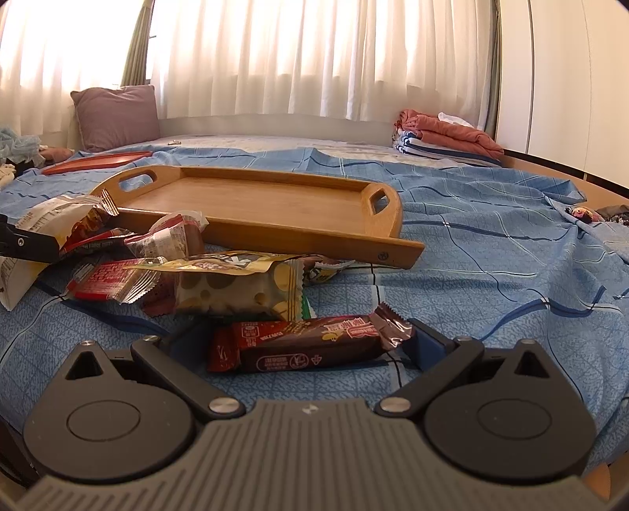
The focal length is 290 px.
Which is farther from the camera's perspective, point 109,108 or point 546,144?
point 109,108

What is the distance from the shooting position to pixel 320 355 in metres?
0.121

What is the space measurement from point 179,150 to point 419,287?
84.0 cm

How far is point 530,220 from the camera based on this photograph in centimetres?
39.6

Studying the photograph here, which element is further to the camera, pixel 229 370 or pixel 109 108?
pixel 109 108

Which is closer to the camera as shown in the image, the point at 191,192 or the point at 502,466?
the point at 502,466

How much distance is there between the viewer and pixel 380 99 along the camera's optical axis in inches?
61.80

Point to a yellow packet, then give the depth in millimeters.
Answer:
(236, 287), 135 millimeters

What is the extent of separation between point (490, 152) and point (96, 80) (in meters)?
2.203

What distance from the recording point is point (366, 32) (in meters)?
1.366

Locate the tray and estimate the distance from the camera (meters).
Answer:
[251, 197], 0.361 meters

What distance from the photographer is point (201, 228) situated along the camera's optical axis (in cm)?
21.7

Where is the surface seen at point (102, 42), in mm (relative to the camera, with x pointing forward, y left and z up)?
(1048, 1230, 1223)

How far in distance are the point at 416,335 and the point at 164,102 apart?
2071 millimetres

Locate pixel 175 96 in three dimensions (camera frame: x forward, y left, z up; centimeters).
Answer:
(158.6, 89.3, 100.9)

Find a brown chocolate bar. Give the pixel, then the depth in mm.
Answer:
(310,344), 123 mm

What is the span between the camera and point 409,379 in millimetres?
111

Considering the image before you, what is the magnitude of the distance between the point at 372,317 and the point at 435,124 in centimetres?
138.0

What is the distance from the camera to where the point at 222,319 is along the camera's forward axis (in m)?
0.134

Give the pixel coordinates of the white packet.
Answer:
(43, 220)

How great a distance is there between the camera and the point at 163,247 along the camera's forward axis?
16.8cm
